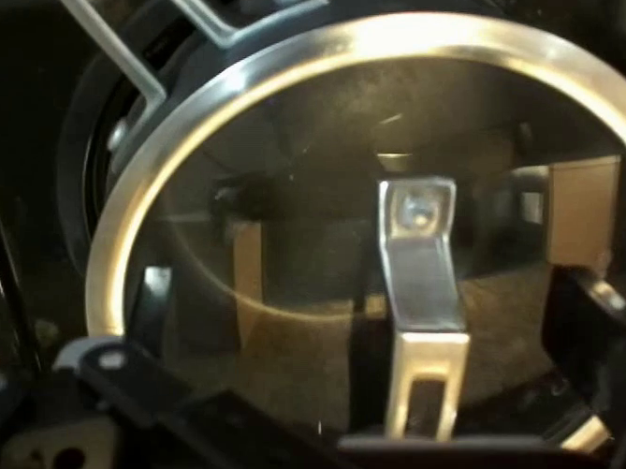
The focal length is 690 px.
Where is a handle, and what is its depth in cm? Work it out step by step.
Location: (424, 285)
Endpoints: (390, 310), (463, 308)
Apparent size = sqrt((463 - 390)**2 + (310 - 308)**2) = 73 px
Physical size ~ 1.7 cm
Depth = focal length * physical size / apparent size = 690 * 1.7 / 73 = 16.1 cm
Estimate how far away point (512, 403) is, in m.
0.253
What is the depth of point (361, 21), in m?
0.164
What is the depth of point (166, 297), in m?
0.143
